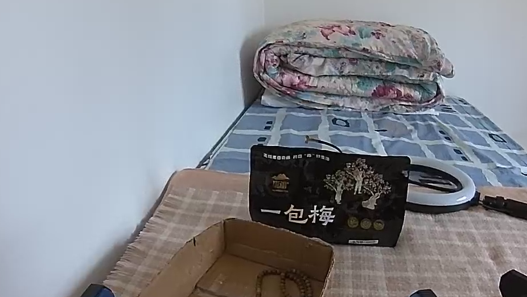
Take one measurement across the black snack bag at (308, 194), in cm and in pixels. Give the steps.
True span ≈ 23.2 cm
Opposite edges: (249, 190), (404, 203)
Span in the image = √((404 - 249)² + (203 - 190)²) = 156 px
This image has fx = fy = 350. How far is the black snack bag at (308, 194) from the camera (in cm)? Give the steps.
Distance from the camera = focal length × true span / span in the image = 350 × 23.2 / 156 = 52.1 cm
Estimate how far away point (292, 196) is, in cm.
51.8
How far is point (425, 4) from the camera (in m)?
1.381
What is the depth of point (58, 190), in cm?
38.2
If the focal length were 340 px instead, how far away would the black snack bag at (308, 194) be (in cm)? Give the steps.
Distance from the camera = focal length × true span / span in the image = 340 × 23.2 / 156 = 50.6 cm
